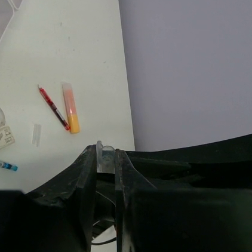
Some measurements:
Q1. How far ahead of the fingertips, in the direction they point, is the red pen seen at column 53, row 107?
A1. 27.3 cm

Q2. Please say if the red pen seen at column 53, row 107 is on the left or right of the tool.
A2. left

